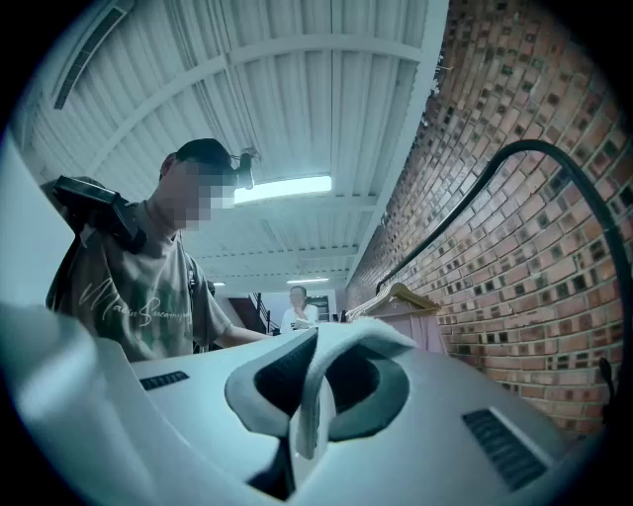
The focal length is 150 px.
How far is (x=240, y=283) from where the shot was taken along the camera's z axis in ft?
14.61

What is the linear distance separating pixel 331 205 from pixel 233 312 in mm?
6734

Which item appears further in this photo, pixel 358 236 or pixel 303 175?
pixel 358 236

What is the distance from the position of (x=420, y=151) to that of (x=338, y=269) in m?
3.82

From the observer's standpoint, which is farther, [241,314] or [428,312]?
[241,314]

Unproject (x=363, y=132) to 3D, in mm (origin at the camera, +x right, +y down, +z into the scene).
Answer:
(426, -1188, 1190)

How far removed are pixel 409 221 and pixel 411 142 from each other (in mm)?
637

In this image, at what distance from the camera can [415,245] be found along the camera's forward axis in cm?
107.5

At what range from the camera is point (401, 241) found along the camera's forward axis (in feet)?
4.29

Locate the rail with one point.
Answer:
[474,193]

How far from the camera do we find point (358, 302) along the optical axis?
3210 mm

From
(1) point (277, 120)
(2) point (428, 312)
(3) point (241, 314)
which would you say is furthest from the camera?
(3) point (241, 314)

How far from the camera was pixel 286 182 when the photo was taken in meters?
1.25

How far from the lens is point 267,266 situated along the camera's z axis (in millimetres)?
3843

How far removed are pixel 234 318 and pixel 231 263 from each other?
160.66 inches

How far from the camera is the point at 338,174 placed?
1.64m

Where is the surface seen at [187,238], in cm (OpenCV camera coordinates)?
(-274.8, -33.9, 251.8)

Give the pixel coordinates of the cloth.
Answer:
(314,377)

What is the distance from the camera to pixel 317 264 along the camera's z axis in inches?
158.25
